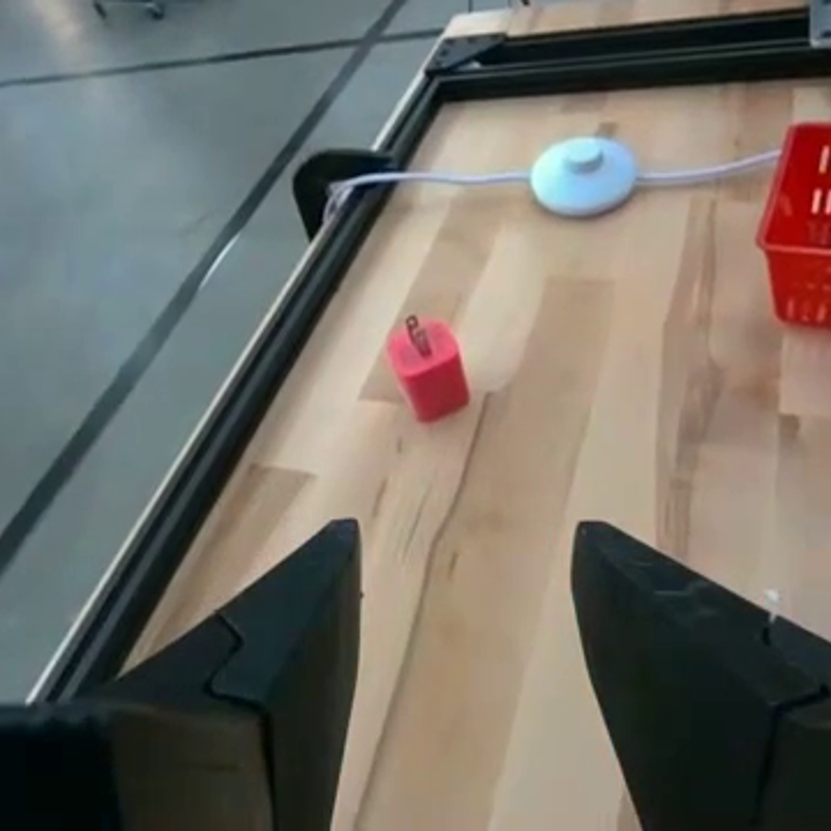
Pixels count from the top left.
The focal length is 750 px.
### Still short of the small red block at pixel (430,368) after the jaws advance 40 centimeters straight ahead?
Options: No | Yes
No

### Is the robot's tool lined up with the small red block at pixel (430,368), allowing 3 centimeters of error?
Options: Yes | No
No

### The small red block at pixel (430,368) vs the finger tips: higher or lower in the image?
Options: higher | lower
higher

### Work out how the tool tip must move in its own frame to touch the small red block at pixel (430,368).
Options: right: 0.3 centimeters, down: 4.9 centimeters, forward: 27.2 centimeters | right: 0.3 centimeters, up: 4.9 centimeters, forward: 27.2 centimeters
right: 0.3 centimeters, down: 4.9 centimeters, forward: 27.2 centimeters

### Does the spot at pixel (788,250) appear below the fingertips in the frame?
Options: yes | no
no

